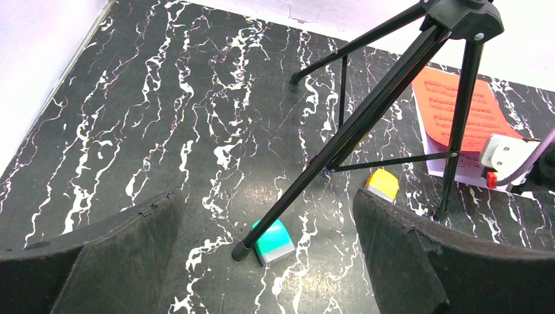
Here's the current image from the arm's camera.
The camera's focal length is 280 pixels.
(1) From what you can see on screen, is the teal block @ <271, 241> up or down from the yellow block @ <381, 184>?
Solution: down
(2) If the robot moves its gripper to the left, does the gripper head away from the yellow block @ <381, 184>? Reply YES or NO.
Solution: YES
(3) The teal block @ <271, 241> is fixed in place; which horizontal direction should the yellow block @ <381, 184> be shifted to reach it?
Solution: left
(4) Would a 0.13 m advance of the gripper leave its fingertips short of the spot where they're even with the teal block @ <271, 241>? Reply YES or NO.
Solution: NO
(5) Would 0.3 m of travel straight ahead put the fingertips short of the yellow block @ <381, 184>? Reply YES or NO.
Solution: NO
